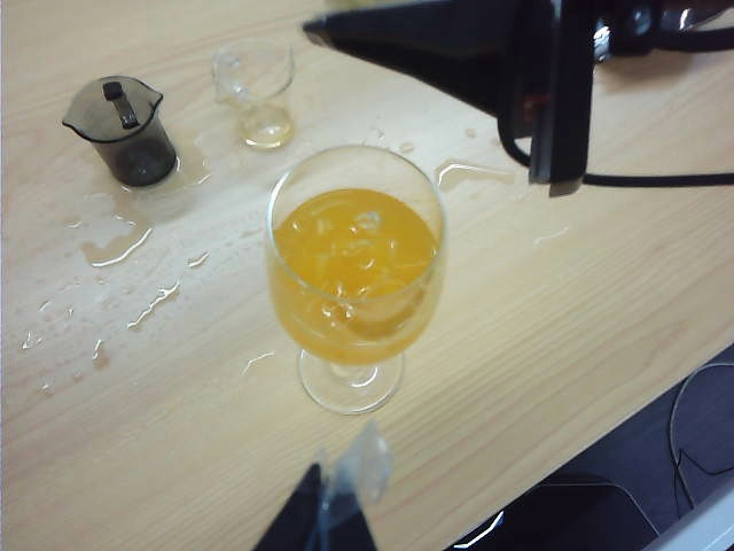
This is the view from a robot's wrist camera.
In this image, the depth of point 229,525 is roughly 319 millimetres.
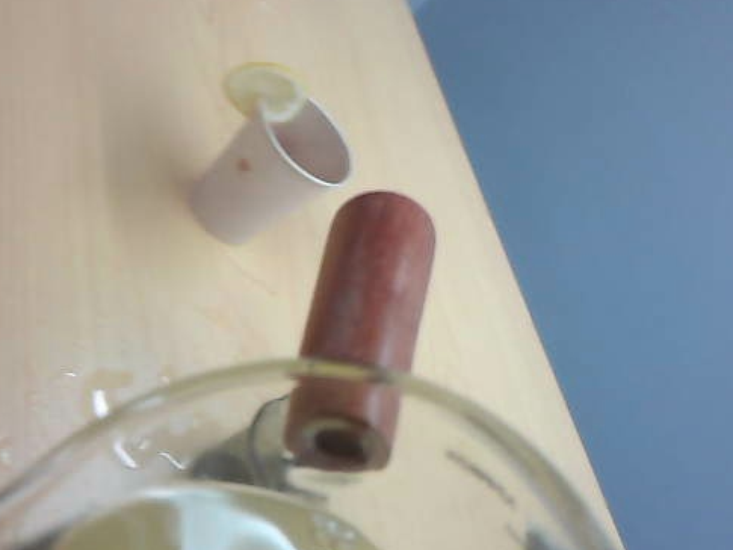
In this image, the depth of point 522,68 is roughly 2083 millimetres.
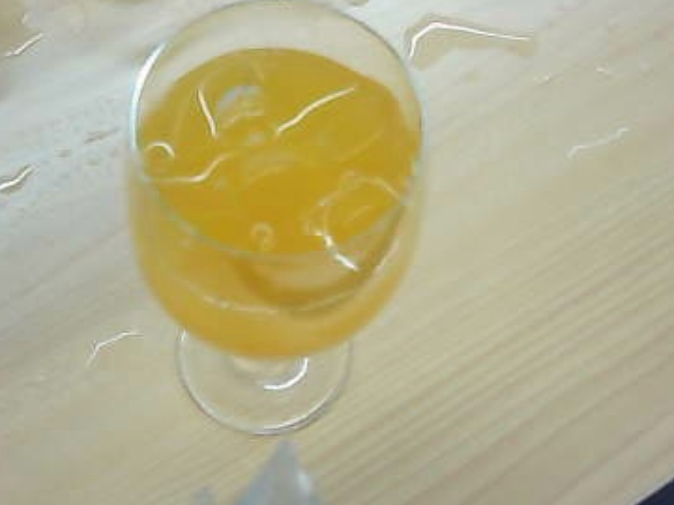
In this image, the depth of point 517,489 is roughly 353 millimetres.
